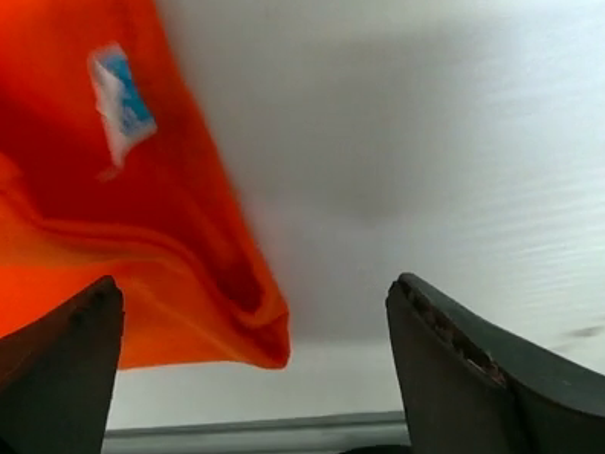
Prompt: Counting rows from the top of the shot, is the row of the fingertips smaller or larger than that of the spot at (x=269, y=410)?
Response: Smaller.

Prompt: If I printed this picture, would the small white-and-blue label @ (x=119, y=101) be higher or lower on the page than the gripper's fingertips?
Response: Higher.

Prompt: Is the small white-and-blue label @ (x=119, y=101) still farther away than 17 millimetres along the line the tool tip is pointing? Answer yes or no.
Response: Yes.

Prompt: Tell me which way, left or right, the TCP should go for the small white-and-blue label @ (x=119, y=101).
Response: left

